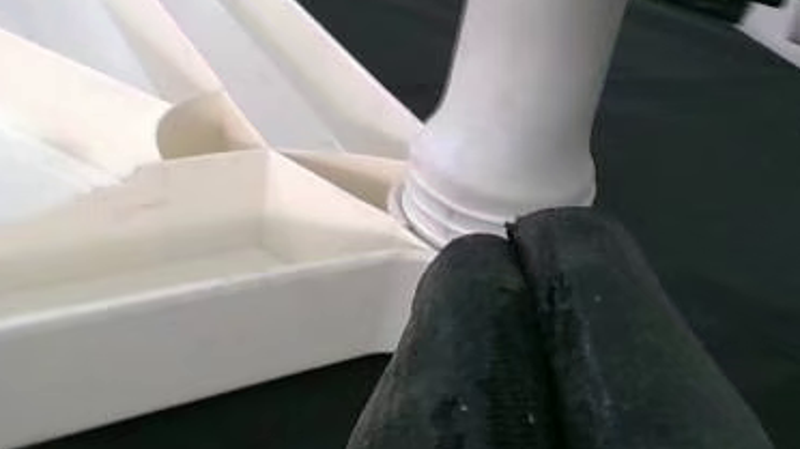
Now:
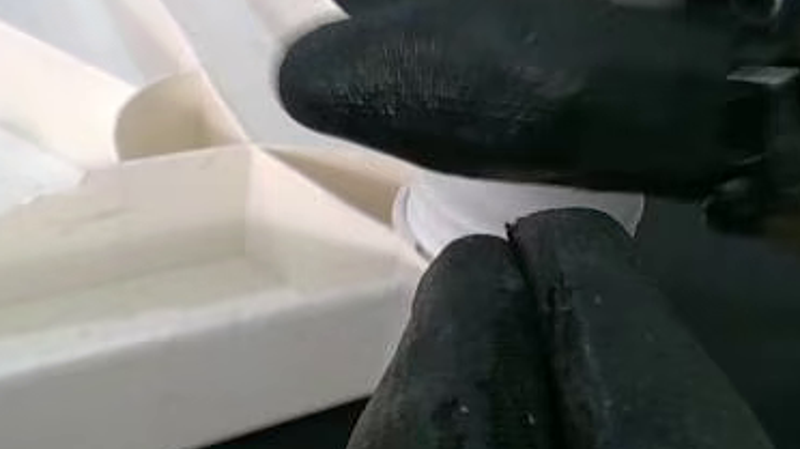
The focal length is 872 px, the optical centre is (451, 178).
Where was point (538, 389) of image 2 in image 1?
on the gripper
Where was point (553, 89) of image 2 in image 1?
moved
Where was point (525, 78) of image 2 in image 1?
moved
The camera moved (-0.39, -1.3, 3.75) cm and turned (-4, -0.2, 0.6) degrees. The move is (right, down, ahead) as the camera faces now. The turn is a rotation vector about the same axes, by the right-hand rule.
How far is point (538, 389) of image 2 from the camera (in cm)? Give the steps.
Same point in image 1: it moves with the camera, so can't triangulate
Estimated depth ≈ 6.6 cm
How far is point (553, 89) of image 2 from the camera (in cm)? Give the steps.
Same point in image 1: it moved, so can't triangulate
Estimated depth ≈ 12.2 cm
